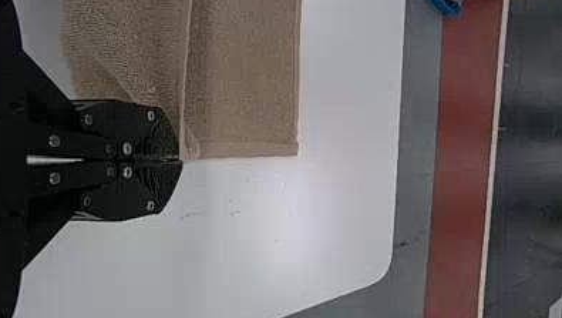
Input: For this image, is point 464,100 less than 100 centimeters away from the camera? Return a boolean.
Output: false
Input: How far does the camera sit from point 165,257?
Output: 28.5 centimeters
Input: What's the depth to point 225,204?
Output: 31.4 centimeters
